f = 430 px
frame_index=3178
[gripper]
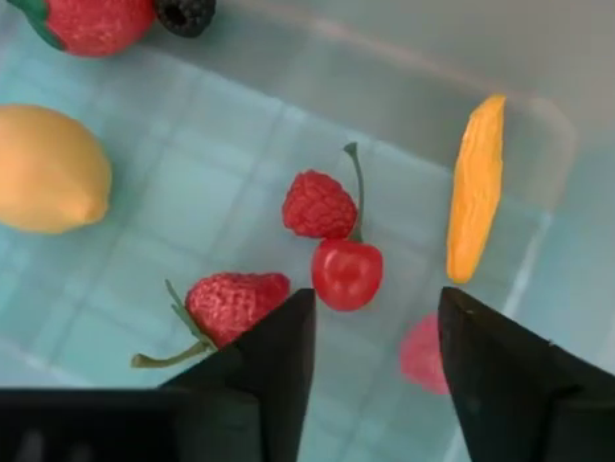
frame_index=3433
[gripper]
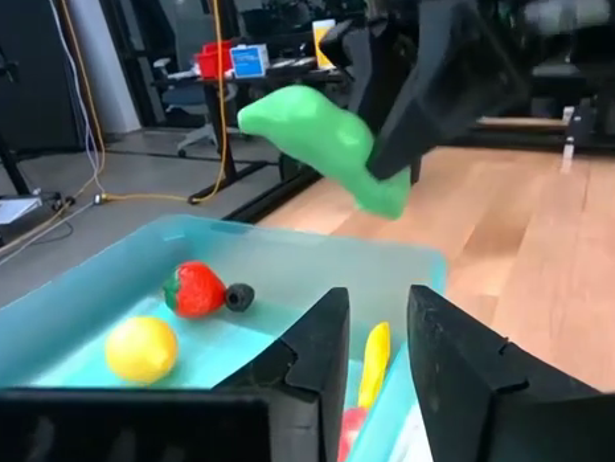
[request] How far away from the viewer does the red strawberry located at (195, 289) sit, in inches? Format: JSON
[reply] {"answer_in": 13.4}
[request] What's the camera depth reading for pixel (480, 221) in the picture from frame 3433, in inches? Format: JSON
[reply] {"answer_in": 17.4}
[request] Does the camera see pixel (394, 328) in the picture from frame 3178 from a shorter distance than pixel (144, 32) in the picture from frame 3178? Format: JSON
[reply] {"answer": true}
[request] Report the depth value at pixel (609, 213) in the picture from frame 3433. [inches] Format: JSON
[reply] {"answer_in": 16.3}
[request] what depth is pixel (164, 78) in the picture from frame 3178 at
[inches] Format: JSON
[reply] {"answer_in": 7.1}
